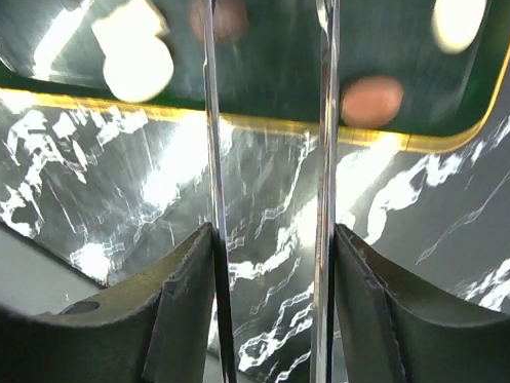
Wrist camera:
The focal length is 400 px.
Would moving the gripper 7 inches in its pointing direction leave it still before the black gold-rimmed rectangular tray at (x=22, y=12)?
no

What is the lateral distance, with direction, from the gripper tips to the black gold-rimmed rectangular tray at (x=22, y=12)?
left 5.7 inches

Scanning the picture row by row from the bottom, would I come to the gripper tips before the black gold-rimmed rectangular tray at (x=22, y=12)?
yes

